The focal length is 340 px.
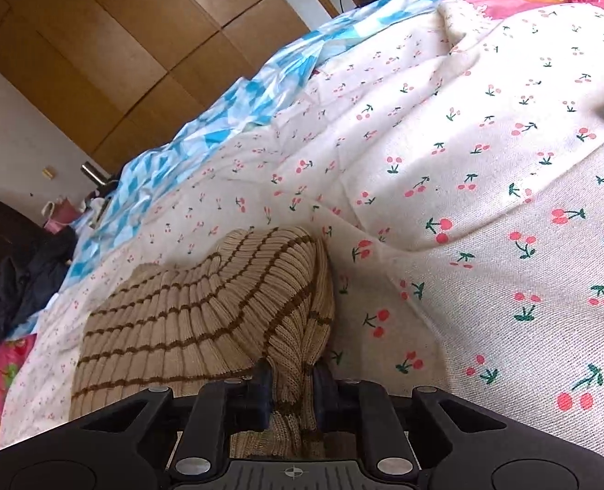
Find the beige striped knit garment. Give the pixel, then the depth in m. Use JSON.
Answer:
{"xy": [211, 305], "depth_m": 0.159}

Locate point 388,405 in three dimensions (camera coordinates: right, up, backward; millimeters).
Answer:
(22, -39, -76)

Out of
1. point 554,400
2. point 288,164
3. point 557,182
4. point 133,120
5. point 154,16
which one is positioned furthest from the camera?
point 133,120

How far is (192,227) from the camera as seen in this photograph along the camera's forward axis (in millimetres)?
382

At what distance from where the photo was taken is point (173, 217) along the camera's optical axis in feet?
1.32

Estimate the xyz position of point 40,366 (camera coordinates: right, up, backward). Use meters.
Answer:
(-0.525, -0.227, -0.509)

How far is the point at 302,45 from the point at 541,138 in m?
0.84

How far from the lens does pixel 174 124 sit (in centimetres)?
207.0

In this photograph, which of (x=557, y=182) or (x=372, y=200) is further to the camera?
(x=372, y=200)

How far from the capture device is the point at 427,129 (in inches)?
8.61

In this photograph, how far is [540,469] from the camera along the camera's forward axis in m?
0.04

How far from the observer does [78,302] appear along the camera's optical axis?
56.6 centimetres

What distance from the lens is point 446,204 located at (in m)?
0.17

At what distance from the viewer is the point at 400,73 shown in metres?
0.30

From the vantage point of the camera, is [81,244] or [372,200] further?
[81,244]

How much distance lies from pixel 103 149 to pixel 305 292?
249.8 cm

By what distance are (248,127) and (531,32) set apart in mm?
437

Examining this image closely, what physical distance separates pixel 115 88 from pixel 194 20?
2.198 feet
